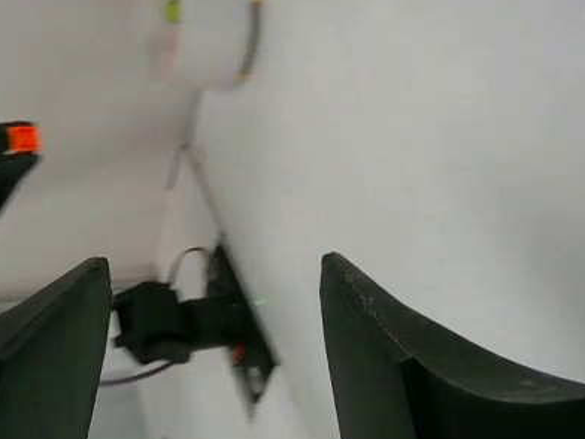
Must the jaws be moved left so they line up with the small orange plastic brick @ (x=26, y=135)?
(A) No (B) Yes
B
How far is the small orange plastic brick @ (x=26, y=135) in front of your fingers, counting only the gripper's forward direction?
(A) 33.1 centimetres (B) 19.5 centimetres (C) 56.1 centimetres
B
